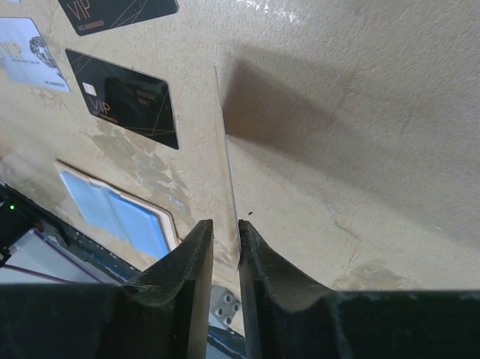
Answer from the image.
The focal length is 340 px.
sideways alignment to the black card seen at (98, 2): Left 0.066 m.
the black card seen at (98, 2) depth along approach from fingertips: 0.104 m.
